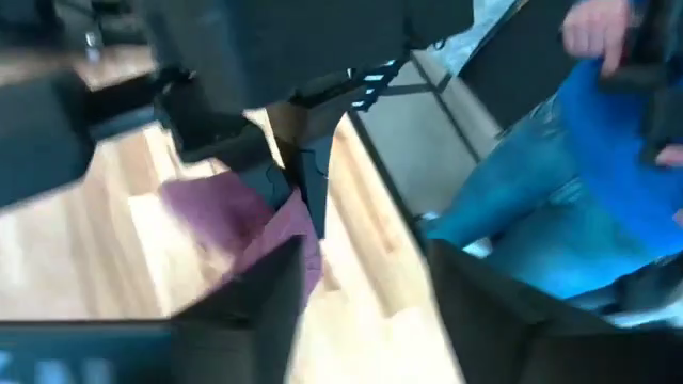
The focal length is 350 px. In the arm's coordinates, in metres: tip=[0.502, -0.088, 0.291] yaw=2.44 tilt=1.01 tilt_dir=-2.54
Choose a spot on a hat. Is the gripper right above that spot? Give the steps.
Hat: pixel (257, 218)
Going straight down, the gripper lands at: (239, 372)
Error right in the image: about -0.031 m (measured parallel to the ground, though from here the point appears right of the landing spot)
Error up in the image: about 0.040 m
Image right, in the arm's axes = (cos(yaw), sin(yaw)) = (cos(2.44), sin(2.44)) = (-0.764, 0.645)
Image up, in the arm's axes = (-sin(yaw), cos(yaw)) = (-0.645, -0.764)
Move = error right * image right + error up * image up = -0.031 * (-0.764, 0.645) + 0.040 * (-0.645, -0.764) = (-0.002, -0.051) m
Goal = tip + move = (0.502, -0.088) + (-0.002, -0.051) = (0.500, -0.139) m
Length of the move = sqrt((-0.002)^2 + (-0.051)^2) = 0.051 m
Lined up (within 0.02 m)? 0.051 >= 0.02, so no
